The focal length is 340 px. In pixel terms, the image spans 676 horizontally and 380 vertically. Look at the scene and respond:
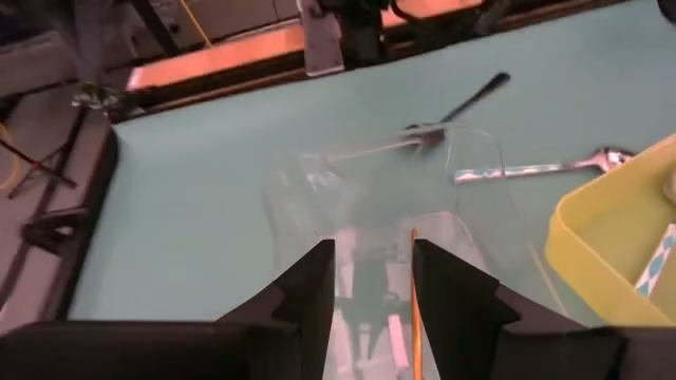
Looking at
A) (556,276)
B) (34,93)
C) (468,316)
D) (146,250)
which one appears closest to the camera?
(468,316)

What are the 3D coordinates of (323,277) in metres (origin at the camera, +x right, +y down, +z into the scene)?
(-0.004, 0.019, 0.078)

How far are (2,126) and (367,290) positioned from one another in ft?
9.78

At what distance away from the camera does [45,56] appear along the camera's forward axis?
2663mm

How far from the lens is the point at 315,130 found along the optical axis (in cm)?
42.0

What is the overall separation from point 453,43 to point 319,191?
0.896ft

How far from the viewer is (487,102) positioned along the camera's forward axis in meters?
0.40

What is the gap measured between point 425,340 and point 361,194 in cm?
15.2

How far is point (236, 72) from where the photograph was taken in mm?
508

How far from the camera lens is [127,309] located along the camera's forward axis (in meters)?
0.33

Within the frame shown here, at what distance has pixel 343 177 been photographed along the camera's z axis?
37.5 centimetres

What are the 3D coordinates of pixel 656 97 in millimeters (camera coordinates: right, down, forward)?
(330, -100, 355)

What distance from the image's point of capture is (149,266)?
1.172 feet

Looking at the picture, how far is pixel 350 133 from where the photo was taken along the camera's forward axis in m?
0.41

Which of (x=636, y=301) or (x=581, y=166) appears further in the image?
(x=581, y=166)

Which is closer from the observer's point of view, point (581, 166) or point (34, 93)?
point (581, 166)

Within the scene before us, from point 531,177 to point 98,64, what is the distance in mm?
2564

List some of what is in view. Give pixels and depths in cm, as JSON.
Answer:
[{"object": "tray", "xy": [316, 181], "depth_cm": 38.0}]
